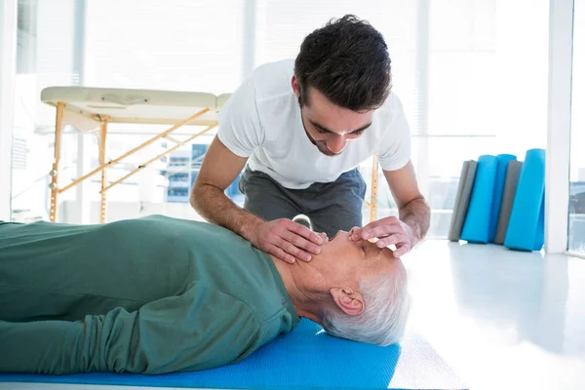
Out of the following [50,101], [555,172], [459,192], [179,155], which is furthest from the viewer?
[179,155]

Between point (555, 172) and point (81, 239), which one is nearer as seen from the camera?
point (81, 239)

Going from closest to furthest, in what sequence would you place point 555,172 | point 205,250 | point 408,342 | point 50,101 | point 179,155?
point 205,250
point 408,342
point 50,101
point 555,172
point 179,155

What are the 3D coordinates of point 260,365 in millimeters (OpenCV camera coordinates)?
(-78, 417, 1178)

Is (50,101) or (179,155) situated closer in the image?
(50,101)

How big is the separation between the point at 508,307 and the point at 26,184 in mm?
4879

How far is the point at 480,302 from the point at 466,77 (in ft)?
12.4

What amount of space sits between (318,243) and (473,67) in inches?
182

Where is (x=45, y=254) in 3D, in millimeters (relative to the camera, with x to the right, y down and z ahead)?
(-636, 154, 1236)

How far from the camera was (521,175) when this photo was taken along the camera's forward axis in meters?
4.44

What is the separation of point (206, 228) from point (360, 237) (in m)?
0.44

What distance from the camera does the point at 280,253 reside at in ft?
4.35

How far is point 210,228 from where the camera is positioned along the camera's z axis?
139 centimetres

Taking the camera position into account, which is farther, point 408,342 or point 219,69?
point 219,69

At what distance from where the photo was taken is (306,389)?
106 cm

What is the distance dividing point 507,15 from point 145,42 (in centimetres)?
399

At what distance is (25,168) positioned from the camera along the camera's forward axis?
5.04m

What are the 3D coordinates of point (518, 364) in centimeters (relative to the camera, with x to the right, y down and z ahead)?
(61, 46, 130)

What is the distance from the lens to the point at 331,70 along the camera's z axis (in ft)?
4.57

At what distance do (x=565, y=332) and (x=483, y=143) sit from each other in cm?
410

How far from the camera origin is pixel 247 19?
5.31 metres

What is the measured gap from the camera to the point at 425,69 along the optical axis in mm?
5285

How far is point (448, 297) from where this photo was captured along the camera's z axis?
2.25m
